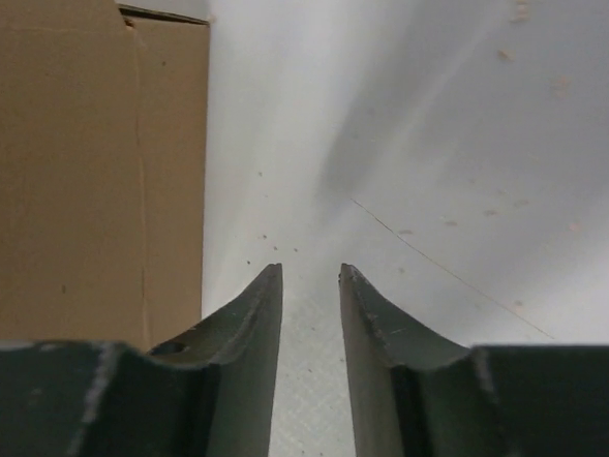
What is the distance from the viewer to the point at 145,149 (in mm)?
170

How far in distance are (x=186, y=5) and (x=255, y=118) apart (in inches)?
2.46

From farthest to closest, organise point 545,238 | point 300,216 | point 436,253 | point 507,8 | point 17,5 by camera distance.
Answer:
point 300,216
point 436,253
point 545,238
point 507,8
point 17,5

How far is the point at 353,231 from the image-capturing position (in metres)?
0.196

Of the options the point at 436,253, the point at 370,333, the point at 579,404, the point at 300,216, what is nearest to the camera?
the point at 579,404

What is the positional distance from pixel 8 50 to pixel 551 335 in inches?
8.72

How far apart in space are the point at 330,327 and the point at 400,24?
15.2cm

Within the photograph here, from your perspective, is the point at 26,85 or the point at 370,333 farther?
the point at 26,85

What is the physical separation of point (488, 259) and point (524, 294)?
2.1 cm

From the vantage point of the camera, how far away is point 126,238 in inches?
6.87

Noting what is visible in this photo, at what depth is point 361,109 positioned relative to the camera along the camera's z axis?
0.567 feet

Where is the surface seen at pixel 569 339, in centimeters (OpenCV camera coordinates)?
(11.1, 4.7, 16.7)

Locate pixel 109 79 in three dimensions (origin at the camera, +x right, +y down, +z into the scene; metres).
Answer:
(-0.070, -0.054, 0.144)

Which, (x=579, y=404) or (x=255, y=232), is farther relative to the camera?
(x=255, y=232)

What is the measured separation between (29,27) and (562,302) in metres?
0.213

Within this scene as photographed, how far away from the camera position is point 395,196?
180 millimetres

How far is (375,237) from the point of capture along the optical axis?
0.192 m

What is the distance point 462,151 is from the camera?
0.161 m

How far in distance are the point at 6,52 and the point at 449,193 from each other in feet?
0.521

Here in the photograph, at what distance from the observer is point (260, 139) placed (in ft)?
0.657

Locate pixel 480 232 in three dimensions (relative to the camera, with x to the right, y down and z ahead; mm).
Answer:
(74, 1, 169)

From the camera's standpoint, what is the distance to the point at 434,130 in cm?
16.3

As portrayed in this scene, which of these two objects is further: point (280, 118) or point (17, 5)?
point (280, 118)
